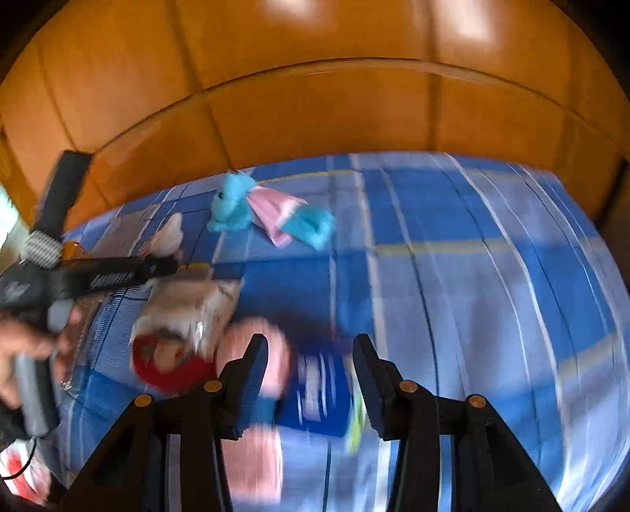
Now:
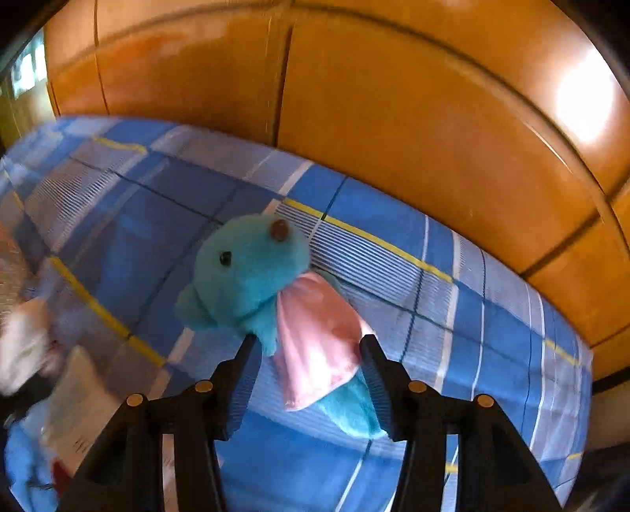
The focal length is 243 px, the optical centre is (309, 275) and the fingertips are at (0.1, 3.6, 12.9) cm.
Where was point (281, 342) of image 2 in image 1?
[256, 214]
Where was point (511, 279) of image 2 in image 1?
[412, 155]
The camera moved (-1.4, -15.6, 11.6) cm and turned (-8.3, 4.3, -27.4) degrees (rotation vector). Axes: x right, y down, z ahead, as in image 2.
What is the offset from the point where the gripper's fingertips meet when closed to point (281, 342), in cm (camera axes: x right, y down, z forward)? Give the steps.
Match in image 1: (256, 214)
Lens distortion: small
With the camera's turn undone = (256, 214) rotated by (8.3, -4.3, 27.4) degrees = (279, 151)
Shift in y = 151 - 342 = -191 px
Pixels from centre = 151 - 275 = -124 px
Depth = (focal length · move down - pixels from centre · move ahead) / shift = (243 · (-15.6) - (-124) · 11.6) / (-191) = (-3790.8 - (-1438.4)) / (-191) = -2352.4 / (-191) = 12.3 cm
Right of the camera = (x - centre x) · depth / focal length = (281 - 309) · 12.3 / 243 = -1.4 cm
Down from the camera = (y - centre y) · depth / focal length = (342 - 275) · 12.3 / 243 = 3.4 cm
Offset = (right, down, depth) - fingertips = (-1.4, 3.4, 12.3) - (0.1, 3.6, 12.9) = (-1.5, -0.2, -0.6) cm
If I closed now, would that point be between the fingertips? yes
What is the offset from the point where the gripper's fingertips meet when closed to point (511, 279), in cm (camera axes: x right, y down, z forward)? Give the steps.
Match in image 1: (412, 155)
Lens distortion: too large to triangulate
Estimated depth ≈ 21.4 cm
Right of the camera ≈ 23.9 cm
Down from the camera ≈ 0.4 cm
Offset = (right, down, depth) - fingertips = (23.9, 0.4, 21.4) - (0.1, 3.6, 12.9) = (23.8, -3.2, 8.5) cm
If I closed now, would that point be between the fingertips? no
